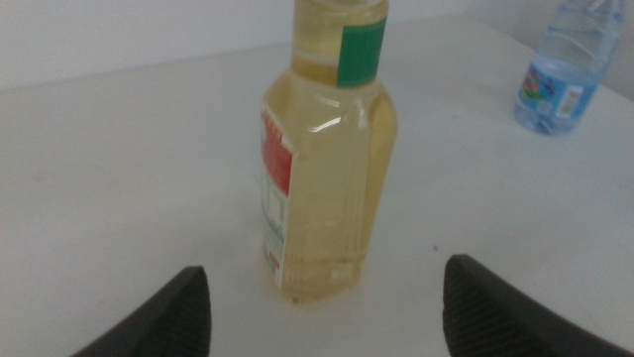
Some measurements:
fingertip-to-bottle at (580, 40) lateral offset:
right: 222 mm
the bottle at (580, 40) vert. offset from the gripper axis, wrist cam:
up: 45 mm
the bottle at (580, 40) axial distance ahead of gripper:
303 mm
